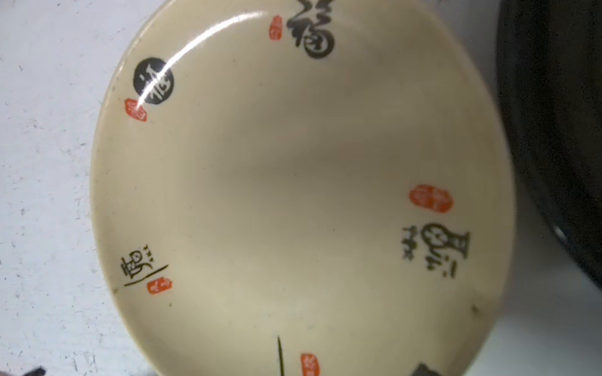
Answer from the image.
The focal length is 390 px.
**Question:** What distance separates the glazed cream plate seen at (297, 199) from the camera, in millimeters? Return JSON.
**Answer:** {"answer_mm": 141}

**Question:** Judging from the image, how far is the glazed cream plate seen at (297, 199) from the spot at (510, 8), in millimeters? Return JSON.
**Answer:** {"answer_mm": 78}

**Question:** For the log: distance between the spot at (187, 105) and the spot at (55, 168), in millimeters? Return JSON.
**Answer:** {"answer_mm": 95}

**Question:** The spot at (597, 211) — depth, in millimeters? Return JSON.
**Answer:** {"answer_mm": 98}

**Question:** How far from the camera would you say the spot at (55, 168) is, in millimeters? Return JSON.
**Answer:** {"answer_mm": 191}

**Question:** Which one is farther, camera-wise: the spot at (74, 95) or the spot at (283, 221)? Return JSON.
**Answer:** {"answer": "spot at (74, 95)"}

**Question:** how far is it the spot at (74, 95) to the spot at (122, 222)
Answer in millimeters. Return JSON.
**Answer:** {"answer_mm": 73}

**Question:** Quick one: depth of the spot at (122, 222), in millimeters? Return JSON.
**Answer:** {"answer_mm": 160}

